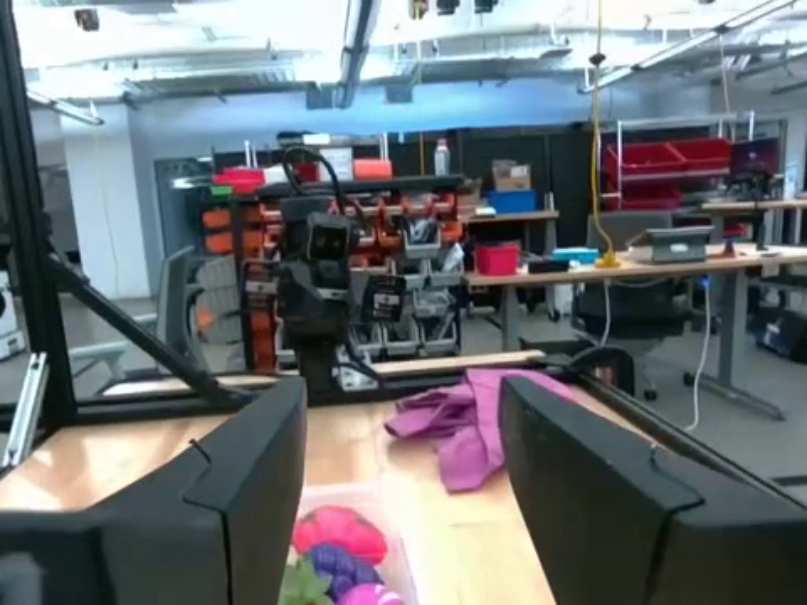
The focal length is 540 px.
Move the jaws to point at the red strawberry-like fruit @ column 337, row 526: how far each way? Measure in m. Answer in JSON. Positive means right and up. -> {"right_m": -0.019, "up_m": -0.232}
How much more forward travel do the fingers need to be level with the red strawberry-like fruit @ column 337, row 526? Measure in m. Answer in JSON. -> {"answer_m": 0.215}
